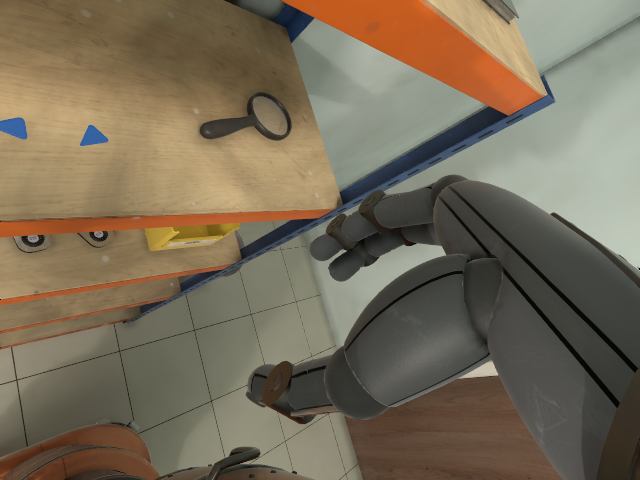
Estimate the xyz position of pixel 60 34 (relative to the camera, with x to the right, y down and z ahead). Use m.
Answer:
(-0.296, -0.235, 0.428)

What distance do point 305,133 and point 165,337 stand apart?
1.18m

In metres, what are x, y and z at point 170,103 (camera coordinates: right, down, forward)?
(-0.200, -0.182, 0.500)

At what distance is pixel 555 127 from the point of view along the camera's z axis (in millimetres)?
1332

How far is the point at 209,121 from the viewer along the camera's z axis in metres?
0.52

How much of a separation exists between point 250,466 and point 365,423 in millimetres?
1618

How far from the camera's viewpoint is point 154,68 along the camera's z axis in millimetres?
501

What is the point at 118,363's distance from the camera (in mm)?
1372

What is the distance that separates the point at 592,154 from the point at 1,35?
5.020 feet

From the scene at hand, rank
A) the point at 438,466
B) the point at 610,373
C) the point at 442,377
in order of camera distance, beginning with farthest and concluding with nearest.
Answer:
the point at 438,466, the point at 442,377, the point at 610,373

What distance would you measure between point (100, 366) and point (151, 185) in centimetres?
117.8

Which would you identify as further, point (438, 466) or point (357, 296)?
point (357, 296)

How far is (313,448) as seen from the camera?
5.960 ft

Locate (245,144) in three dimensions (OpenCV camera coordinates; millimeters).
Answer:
(-113, -145, 570)

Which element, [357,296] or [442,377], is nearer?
[442,377]

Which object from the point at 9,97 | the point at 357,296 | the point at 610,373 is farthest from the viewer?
the point at 357,296

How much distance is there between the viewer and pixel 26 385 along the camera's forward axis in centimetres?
118.0

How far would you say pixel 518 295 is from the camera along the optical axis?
67 mm

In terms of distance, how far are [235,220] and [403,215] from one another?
44.1 centimetres

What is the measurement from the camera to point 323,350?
6.769 ft

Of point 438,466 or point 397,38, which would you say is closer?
point 397,38

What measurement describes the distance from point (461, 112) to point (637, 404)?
1615 millimetres

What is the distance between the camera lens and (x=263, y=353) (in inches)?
70.85
